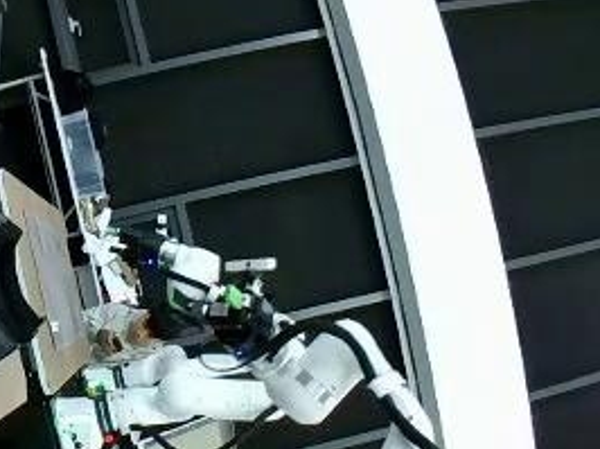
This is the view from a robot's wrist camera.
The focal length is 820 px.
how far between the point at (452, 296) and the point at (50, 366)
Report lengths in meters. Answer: Approx. 2.837 m.
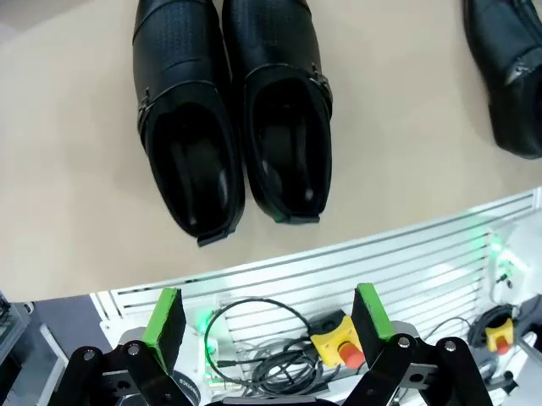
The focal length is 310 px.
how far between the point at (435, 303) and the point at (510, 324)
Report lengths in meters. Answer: Approx. 0.279 m.
